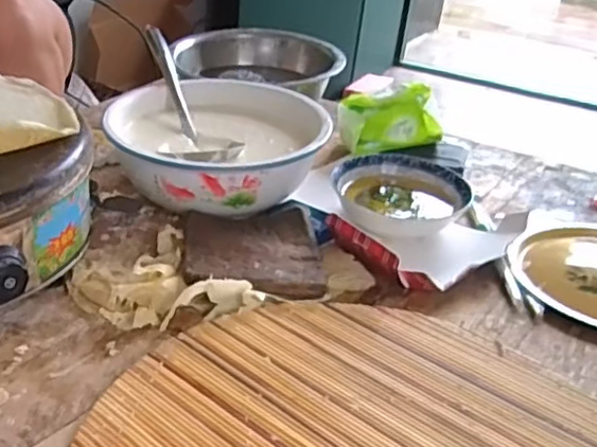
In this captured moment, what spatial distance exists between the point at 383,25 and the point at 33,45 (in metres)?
2.00

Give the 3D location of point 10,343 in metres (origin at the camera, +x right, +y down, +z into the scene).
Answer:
(-0.282, 0.118, 0.617)

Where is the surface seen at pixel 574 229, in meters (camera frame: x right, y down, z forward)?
(0.326, 0.010, 0.861)

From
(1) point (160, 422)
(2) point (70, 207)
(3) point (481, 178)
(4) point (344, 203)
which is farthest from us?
(3) point (481, 178)

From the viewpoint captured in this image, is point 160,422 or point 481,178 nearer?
point 160,422

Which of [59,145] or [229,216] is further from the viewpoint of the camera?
[229,216]

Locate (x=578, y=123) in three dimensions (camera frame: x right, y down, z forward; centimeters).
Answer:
(100.3, -35.8, 264.1)

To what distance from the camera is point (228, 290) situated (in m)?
0.67

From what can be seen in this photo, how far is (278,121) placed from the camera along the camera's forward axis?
967 mm

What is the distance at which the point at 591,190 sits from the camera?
3.279 feet

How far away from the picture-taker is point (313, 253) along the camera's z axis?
76.7cm

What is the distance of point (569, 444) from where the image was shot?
567mm

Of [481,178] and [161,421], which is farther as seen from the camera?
[481,178]

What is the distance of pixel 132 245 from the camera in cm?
79.3

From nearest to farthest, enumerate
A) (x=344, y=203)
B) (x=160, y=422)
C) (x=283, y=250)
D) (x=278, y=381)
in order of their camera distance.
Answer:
1. (x=160, y=422)
2. (x=278, y=381)
3. (x=283, y=250)
4. (x=344, y=203)

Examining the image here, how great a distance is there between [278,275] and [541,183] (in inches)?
19.20

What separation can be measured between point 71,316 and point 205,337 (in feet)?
0.49

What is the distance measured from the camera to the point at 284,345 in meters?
0.64

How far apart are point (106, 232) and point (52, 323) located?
0.610 ft

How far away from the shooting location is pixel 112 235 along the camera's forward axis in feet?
2.65

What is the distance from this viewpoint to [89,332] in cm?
64.8

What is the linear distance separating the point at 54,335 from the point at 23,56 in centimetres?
54.7

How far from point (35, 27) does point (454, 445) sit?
844 mm
